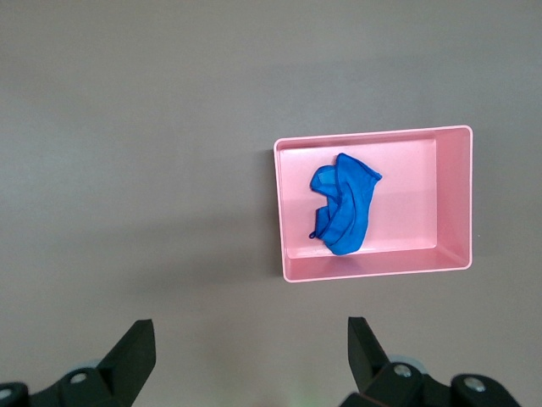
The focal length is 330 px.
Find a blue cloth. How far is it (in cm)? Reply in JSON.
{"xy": [347, 182], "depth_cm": 60.6}
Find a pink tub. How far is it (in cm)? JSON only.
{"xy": [420, 215], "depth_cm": 64.2}
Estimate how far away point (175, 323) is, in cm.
67.7
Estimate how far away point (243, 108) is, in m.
0.615
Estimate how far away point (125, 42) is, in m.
0.599
